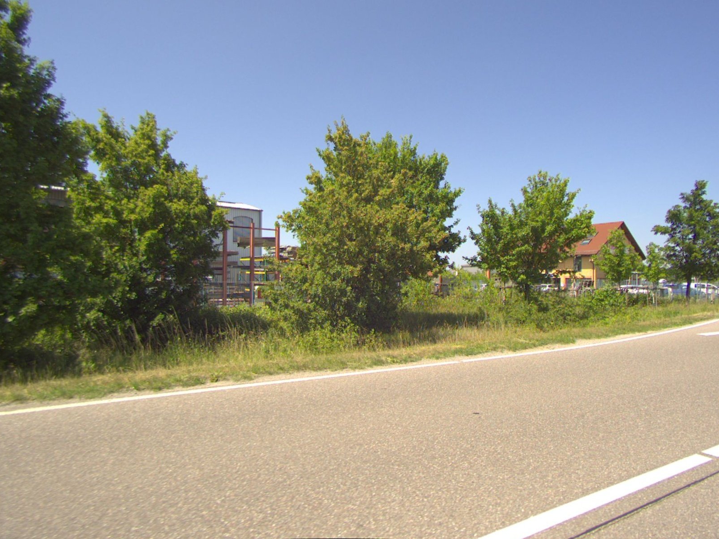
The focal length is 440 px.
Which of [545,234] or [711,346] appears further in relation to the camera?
[545,234]

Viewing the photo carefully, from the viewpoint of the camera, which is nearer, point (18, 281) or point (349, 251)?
point (18, 281)

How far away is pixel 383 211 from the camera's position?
12146 mm

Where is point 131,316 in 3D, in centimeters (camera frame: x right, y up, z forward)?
(-690, -137, 1309)

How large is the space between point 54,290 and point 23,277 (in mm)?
453

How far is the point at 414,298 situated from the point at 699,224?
21.5 meters

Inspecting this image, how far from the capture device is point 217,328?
15.9 meters

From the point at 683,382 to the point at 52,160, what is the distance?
32.9 ft

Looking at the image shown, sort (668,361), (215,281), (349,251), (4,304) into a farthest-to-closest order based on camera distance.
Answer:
(215,281) → (349,251) → (668,361) → (4,304)

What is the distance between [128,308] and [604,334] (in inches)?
524

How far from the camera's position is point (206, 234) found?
15.1 metres

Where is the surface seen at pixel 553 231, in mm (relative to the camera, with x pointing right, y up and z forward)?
(8689, 1633, 20305)

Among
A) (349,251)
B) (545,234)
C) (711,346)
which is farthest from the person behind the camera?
(545,234)

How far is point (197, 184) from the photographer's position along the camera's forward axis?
1465 centimetres

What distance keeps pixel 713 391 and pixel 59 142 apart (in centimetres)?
1002

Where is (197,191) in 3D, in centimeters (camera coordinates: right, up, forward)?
(-549, 256, 1481)

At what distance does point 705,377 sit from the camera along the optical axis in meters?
6.83

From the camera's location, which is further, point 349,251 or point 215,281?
point 215,281

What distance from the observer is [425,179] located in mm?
19027

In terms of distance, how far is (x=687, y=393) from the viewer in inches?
228

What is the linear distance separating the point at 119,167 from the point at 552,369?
42.4 feet

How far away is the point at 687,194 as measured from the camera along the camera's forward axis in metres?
31.8

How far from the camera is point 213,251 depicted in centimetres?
1586
